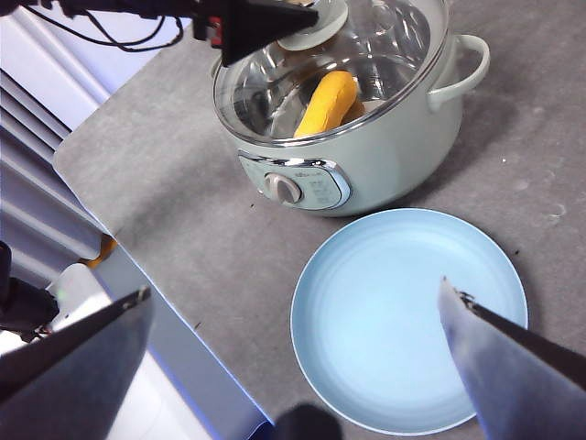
**What is the depth value of pixel (x=525, y=295) in centimetres? Answer in JSON.**
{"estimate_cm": 35.2}

**What is the range offset of pixel (x=222, y=306) behind pixel (x=247, y=147) in centimetres? Answer in JSON.**
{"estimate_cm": 6.5}

**Estimate how far from the lens pixel (x=140, y=240) is. I need it in centimetres. Answer in JSON.**
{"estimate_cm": 56.1}

**Next: depth of pixel (x=51, y=114) minus depth of pixel (x=108, y=190). I need it in centimetres. Answer in JSON.**
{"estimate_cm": 73.0}

